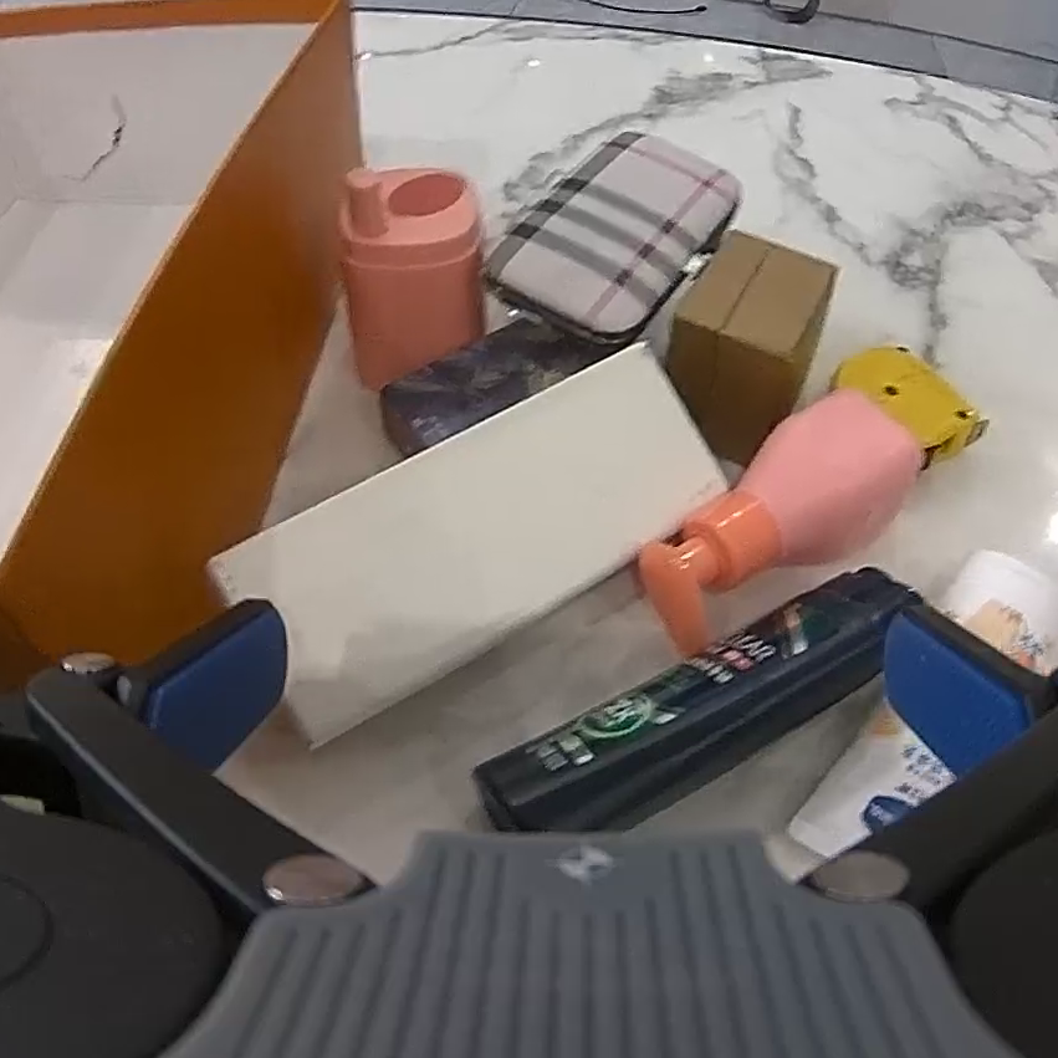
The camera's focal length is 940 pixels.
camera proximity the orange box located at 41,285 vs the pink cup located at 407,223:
the pink cup
